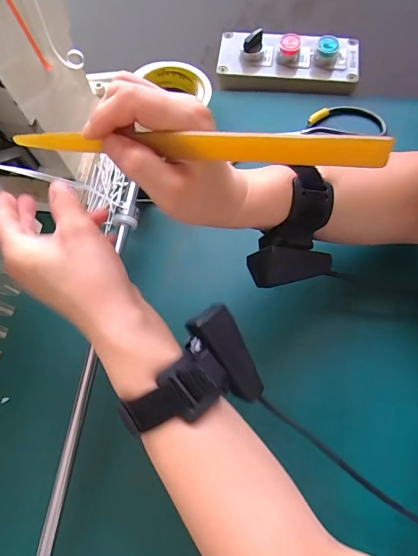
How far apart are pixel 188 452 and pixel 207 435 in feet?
0.04

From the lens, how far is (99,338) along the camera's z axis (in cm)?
21.8

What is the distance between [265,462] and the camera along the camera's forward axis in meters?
0.23

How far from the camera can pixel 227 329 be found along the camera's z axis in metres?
0.27

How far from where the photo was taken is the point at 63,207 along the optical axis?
238 millimetres

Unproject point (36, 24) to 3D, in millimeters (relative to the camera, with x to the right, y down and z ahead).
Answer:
(-144, -213, 313)

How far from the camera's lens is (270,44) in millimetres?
484

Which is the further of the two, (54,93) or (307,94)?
(307,94)

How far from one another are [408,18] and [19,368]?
1.01 meters

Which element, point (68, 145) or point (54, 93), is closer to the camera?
point (68, 145)

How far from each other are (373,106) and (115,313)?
1.343 feet

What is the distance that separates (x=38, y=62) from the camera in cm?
32.6

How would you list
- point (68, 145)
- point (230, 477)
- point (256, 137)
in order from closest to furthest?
1. point (256, 137)
2. point (230, 477)
3. point (68, 145)

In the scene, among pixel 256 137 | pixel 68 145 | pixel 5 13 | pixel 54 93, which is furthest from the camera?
pixel 54 93

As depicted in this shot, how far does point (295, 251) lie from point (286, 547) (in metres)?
0.20

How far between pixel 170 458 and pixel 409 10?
3.269ft

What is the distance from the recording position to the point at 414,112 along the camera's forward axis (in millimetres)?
452

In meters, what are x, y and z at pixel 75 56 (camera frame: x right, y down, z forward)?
(-0.123, -0.204, 0.344)

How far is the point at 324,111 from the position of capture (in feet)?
1.48

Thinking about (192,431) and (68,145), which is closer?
(192,431)

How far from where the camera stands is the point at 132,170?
210mm

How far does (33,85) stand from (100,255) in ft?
0.65

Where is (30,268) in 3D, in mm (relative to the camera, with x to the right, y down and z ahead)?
(-109, -6, 229)
